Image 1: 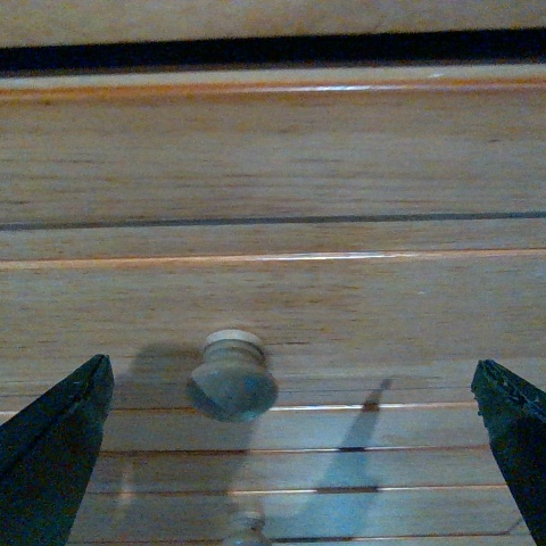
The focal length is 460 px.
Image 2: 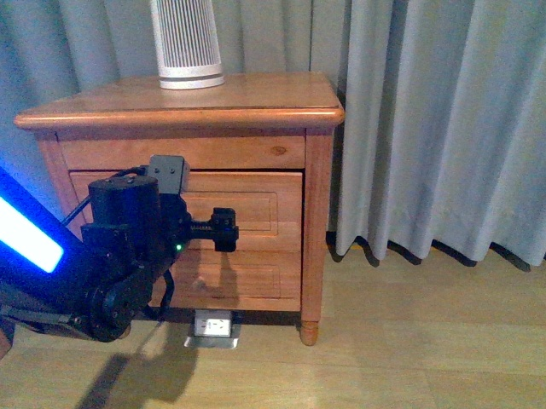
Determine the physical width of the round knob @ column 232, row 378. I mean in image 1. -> approximately 22 mm
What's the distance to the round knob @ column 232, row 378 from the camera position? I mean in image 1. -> approximately 117 mm
